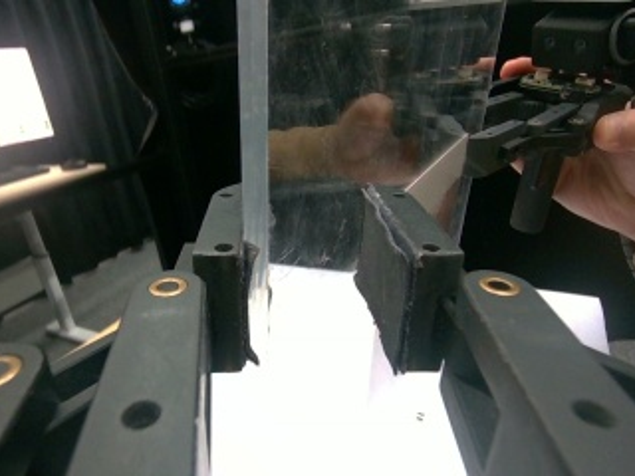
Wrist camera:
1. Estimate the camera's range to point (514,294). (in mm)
80 mm.
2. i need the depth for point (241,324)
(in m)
0.088 m.
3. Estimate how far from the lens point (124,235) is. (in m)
2.558 m.
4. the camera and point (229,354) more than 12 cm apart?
No.
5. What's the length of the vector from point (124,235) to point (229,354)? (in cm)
273.6 cm.
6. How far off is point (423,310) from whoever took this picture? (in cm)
8.7 cm.
